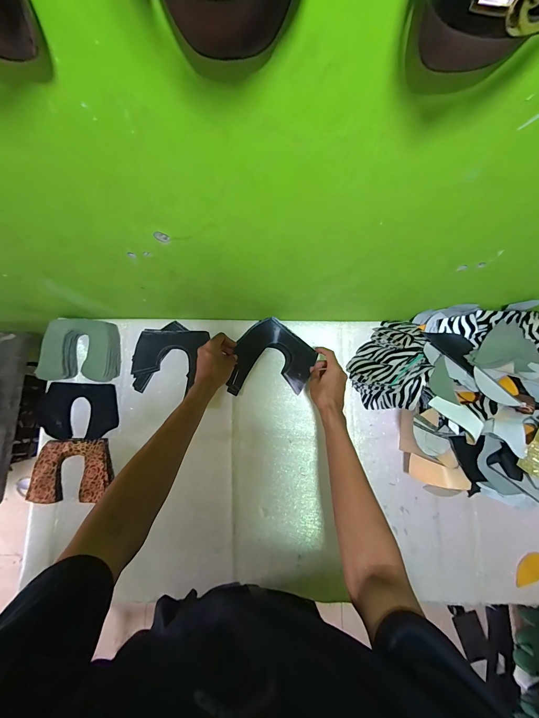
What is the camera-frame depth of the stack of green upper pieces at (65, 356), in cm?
69.9
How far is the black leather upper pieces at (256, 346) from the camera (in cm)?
69.5
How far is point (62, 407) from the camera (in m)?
0.68
